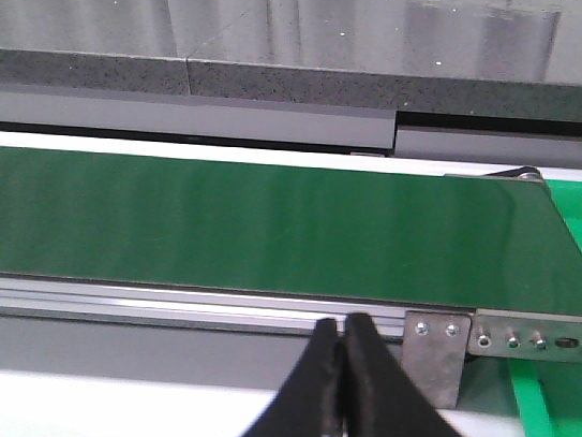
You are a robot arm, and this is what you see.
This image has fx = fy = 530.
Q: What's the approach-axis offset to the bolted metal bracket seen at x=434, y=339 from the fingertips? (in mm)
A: Close to 138 mm.
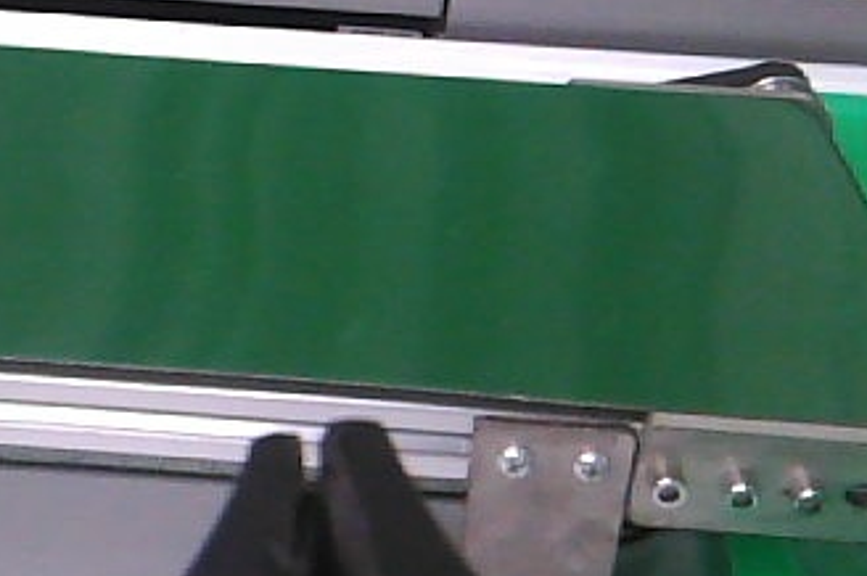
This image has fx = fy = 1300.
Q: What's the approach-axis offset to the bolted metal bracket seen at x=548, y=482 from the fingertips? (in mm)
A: Close to 137 mm.
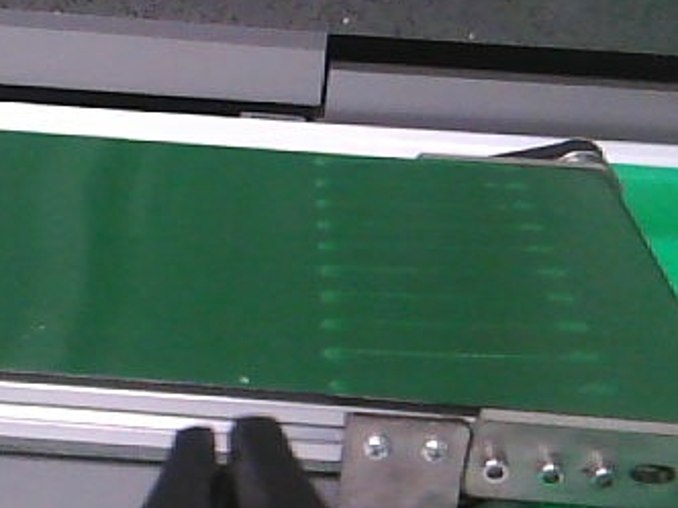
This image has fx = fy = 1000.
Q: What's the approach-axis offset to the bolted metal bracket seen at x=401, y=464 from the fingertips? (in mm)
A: Close to 138 mm.
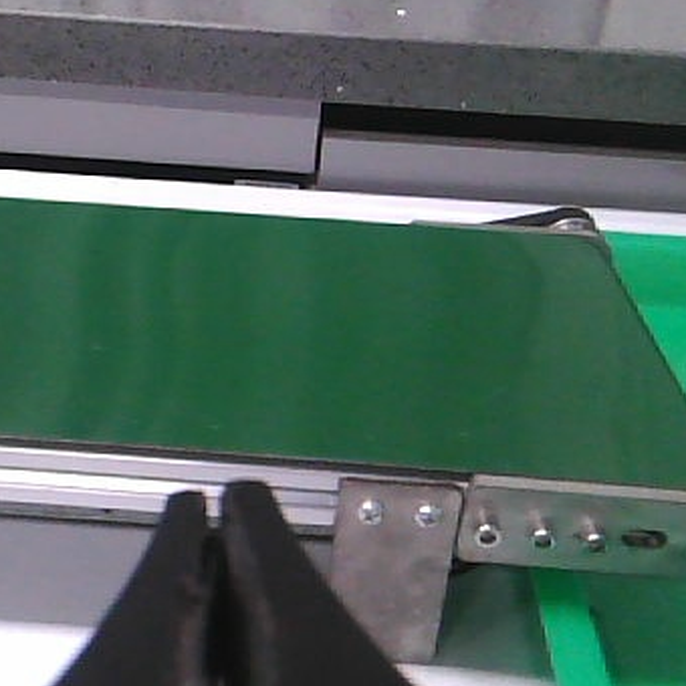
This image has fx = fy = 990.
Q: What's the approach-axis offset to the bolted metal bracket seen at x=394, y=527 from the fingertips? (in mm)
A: Close to 137 mm.
